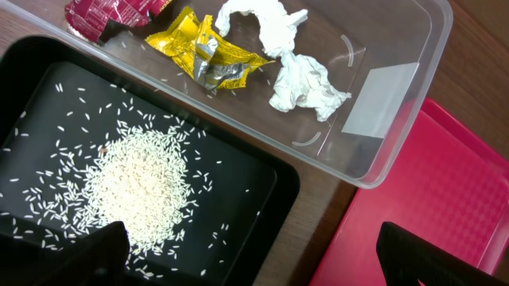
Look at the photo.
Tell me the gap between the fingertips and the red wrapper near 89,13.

9.1 inches

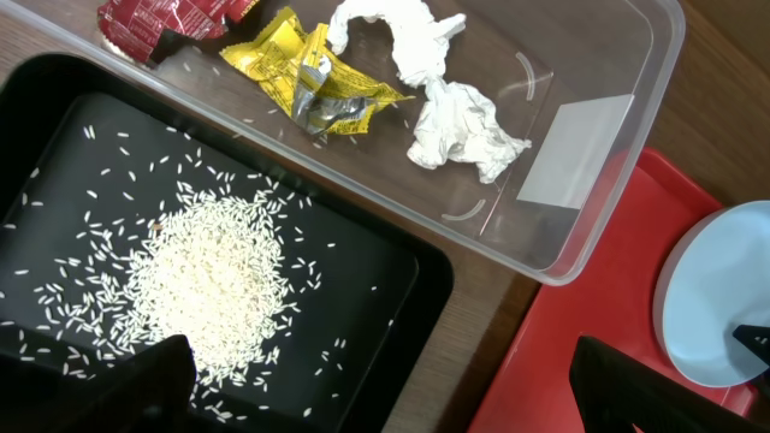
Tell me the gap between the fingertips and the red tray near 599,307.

12.9 inches

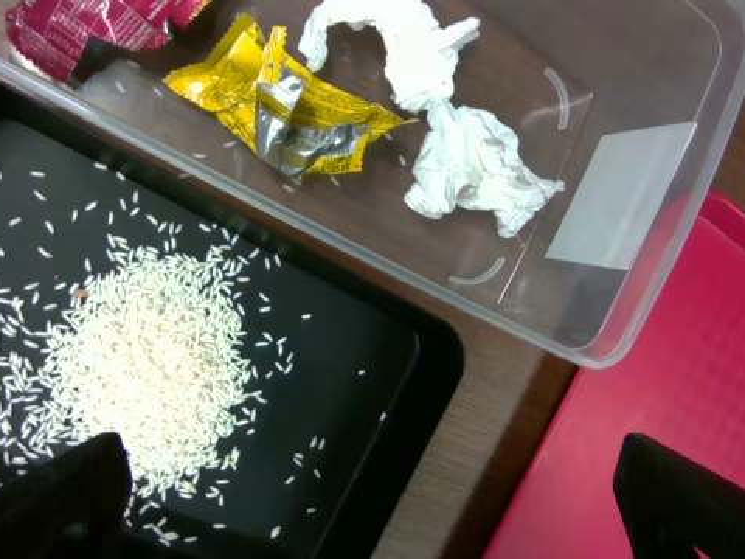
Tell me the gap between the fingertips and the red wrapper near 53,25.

9.1 inches

